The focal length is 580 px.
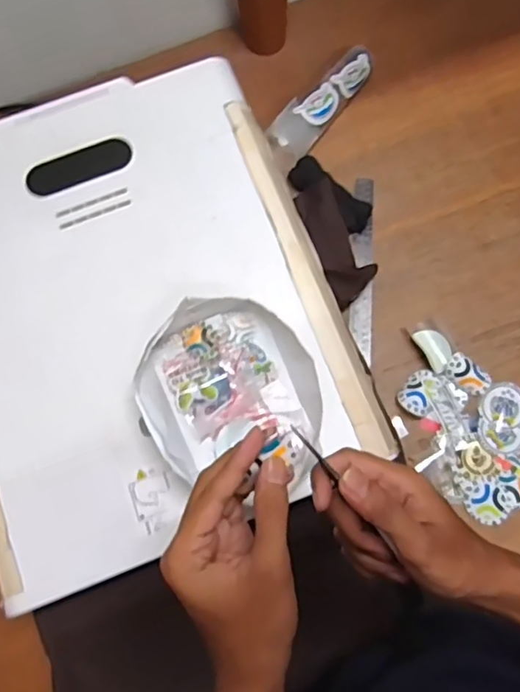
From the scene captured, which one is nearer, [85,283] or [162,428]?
[162,428]

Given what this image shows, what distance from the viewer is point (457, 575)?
0.365 meters

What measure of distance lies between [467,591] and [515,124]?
2.238 feet

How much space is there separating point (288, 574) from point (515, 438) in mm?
469

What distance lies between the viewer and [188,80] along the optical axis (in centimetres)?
66.4

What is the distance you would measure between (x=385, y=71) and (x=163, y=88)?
0.377m

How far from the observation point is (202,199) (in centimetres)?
63.8

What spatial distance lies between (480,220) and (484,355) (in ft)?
0.629

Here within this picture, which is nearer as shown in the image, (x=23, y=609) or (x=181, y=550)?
(x=181, y=550)

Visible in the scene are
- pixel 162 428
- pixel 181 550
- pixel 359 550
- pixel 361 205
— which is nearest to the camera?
pixel 181 550

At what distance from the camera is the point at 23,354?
2.028ft

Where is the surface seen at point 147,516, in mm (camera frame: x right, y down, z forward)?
(-107, 163, 570)

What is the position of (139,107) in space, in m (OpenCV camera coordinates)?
(-0.138, -0.274, 0.664)

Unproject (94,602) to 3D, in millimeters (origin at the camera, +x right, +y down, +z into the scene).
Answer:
(-166, 258, 607)

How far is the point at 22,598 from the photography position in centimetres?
56.4

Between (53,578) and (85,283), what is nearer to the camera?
(53,578)

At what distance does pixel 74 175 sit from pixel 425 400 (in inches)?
19.51

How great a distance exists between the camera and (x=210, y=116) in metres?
0.656

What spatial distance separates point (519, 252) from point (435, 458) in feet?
1.010

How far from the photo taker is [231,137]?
649 mm

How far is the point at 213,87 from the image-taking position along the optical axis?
0.665 metres

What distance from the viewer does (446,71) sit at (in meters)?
0.854

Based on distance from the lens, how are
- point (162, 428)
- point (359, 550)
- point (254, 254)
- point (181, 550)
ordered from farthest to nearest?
point (254, 254) → point (162, 428) → point (359, 550) → point (181, 550)
